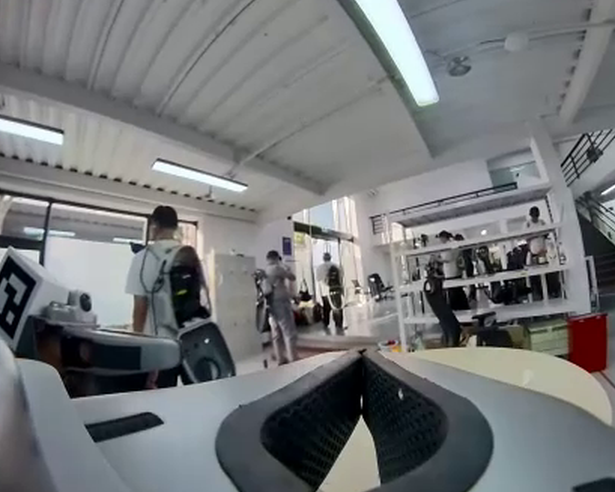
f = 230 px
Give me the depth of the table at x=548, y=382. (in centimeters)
39.4 centimeters.
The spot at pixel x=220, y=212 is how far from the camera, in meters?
4.509 meters.
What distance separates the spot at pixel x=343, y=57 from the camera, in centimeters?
147.6 centimeters.
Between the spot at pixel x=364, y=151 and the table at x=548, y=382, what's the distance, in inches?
118.7 inches.
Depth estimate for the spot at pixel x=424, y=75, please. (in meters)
1.226 meters.
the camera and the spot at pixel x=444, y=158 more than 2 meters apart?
Yes.
